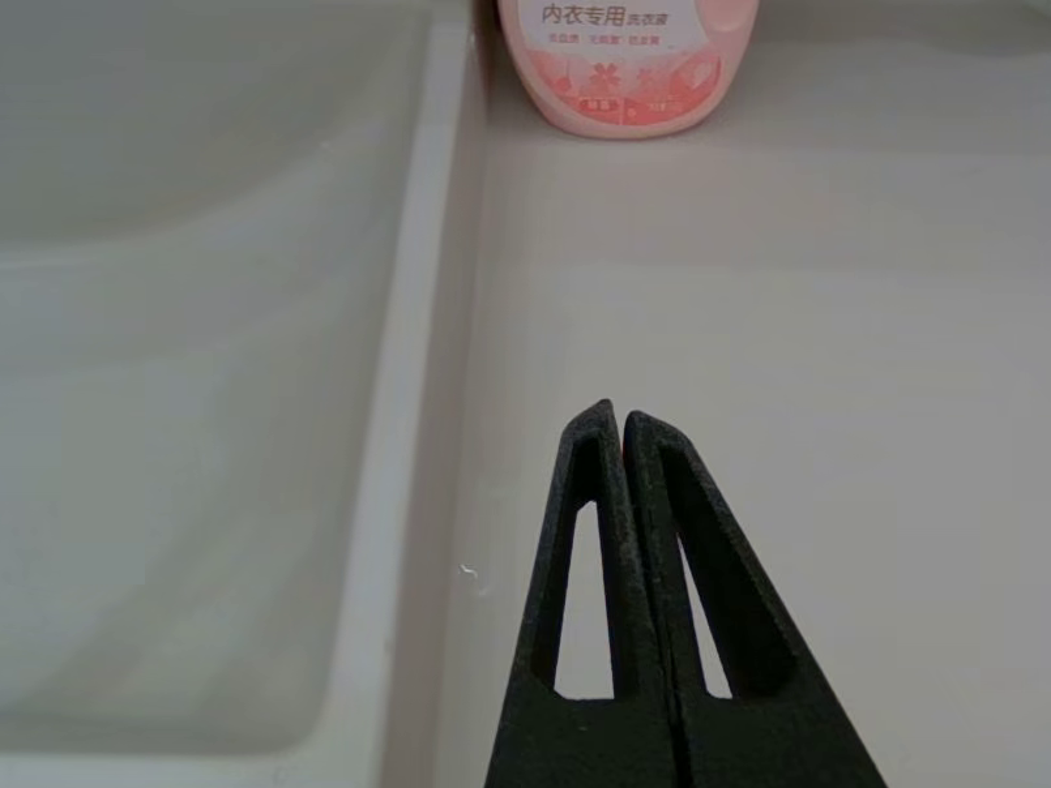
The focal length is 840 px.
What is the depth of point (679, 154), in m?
0.380
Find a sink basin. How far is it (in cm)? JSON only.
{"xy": [89, 575], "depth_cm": 33.0}
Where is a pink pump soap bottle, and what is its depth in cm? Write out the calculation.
Pixel: (629, 63)
Edge pixels: (517, 69), (737, 69)
Size in the image = 737 - 517 = 220 px
True size ~ 9.5 cm
Distance from the camera = focal length * true size / size in the image = 840 * 9.5 / 220 = 36.3 cm
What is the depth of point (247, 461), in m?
0.336
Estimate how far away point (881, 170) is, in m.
0.376
